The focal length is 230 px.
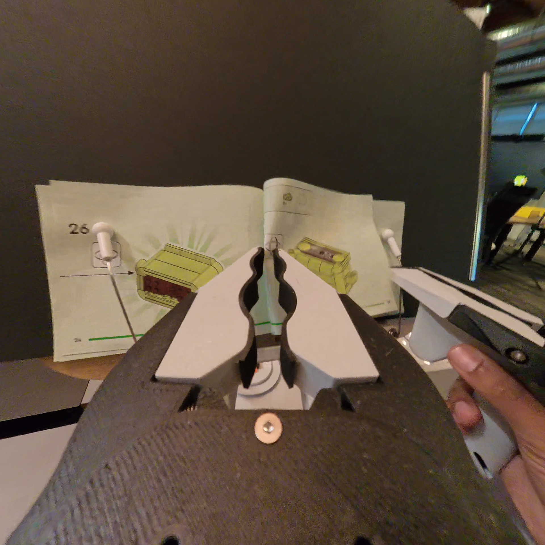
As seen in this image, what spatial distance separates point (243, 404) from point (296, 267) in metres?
0.227

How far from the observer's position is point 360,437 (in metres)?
0.049

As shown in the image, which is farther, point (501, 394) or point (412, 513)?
point (501, 394)

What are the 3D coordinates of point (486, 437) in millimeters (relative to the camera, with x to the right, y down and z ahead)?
(140, 108, 150)

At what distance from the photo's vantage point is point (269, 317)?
0.168 meters

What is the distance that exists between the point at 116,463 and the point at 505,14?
593.4cm

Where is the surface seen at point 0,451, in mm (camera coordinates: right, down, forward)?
(-241, 159, 202)

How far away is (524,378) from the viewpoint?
0.408 ft

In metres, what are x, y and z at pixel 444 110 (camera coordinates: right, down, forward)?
(0.164, -0.155, 0.219)

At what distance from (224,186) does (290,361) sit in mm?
128

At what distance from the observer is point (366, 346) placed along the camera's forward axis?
7.3cm

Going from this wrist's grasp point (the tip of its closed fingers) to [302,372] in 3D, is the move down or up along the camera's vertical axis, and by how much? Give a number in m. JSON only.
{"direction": "down", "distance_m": 0.045}

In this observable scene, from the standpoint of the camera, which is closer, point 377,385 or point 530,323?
point 377,385

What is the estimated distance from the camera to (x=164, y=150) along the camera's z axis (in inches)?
5.74

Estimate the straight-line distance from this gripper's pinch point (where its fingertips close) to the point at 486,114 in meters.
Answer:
0.281

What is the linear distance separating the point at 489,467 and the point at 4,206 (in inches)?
12.97

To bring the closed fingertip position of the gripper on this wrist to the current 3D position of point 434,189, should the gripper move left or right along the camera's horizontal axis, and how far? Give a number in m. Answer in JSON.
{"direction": "right", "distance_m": 0.159}

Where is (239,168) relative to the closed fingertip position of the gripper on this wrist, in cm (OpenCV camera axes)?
(-2.3, -5.9, 1.0)

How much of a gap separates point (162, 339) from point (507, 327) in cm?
17.9

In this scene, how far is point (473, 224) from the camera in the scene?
0.246 m

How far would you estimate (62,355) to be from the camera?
0.435 feet

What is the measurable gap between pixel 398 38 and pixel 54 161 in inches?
10.86

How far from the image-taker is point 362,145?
195 mm

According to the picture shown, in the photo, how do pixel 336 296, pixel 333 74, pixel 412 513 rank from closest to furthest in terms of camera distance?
pixel 412 513
pixel 336 296
pixel 333 74

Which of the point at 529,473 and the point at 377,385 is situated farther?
the point at 529,473

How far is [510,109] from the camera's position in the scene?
4848 mm

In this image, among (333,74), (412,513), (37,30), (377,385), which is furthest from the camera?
(333,74)
